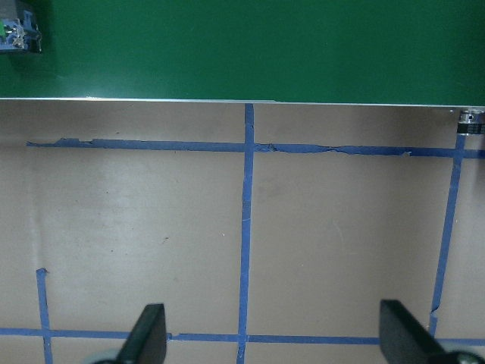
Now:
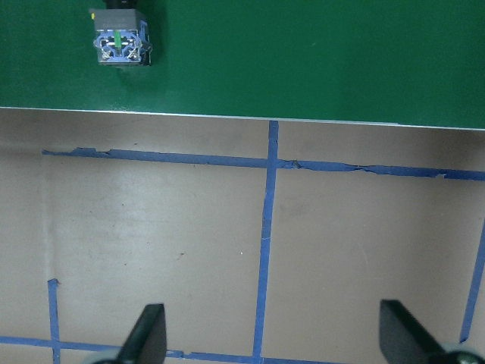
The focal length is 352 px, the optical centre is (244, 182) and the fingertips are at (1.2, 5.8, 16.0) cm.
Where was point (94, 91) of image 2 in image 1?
[74, 79]
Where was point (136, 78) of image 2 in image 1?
[114, 64]
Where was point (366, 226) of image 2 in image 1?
[340, 204]
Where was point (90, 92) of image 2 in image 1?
[71, 81]
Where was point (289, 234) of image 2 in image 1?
[268, 215]
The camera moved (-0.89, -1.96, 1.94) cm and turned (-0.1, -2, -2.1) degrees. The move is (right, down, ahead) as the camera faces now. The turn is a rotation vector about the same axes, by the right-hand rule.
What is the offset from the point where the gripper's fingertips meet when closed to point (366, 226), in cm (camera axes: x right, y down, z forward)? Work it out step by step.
Same point in image 1: (340, 204)
Lens distortion: small
With the camera's turn undone = (340, 204) rotated by (0.1, 2, 2.1) degrees = (352, 207)
Parallax in y = 207 - 226 = -19 px
Pixels from centre = 207 - 182 = 25 px
Depth = (focal length × move down - pixels from centre × move ahead) / parallax = (352 × (-1.96) - 25 × 1.94) / (-19) = (-689.92 - 48.5) / (-19) = -738.42 / (-19) = 38.9 cm
Right of the camera = (x - centre x) × depth / focal length = (366 - 244) × 38.9 / 352 = 13.5 cm
Down from the camera = (y - centre y) × depth / focal length = (226 - 182) × 38.9 / 352 = 4.9 cm
Offset = (right, down, depth) - fingertips = (13.5, 4.9, 38.9) - (1.2, 5.8, 16.0) = (12.3, -0.9, 22.9) cm
Would the fingertips close on that exact spot? no
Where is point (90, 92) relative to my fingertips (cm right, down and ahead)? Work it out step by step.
Same point in image 1: (71, 81)
Lens distortion: small
With the camera's turn undone = (71, 81) rotated by (0.1, 2, 2.1) degrees = (90, 76)
Parallax in y = 76 - 92 = -16 px
Pixels from centre = 76 - 182 = -106 px
Depth = (focal length × move down - pixels from centre × move ahead) / parallax = (352 × (-1.96) - (-106) × 1.94) / (-16) = (-689.92 - (-205.64)) / (-16) = -484.28 / (-16) = 30.3 cm
Right of the camera = (x - centre x) × depth / focal length = (90 - 244) × 30.3 / 352 = -13.3 cm
Down from the camera = (y - centre y) × depth / focal length = (92 - 182) × 30.3 / 352 = -7.7 cm
Offset = (right, down, depth) - fingertips = (-13.3, -7.7, 30.3) - (1.2, 5.8, 16.0) = (-14.5, -13.5, 14.3) cm
Would the fingertips close on that exact spot? no
